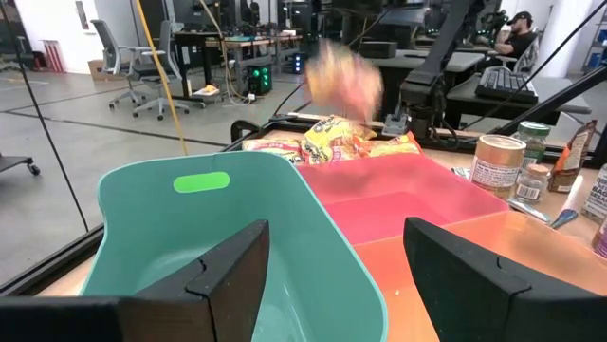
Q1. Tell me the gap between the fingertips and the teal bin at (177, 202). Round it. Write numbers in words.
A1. Twenty-eight centimetres

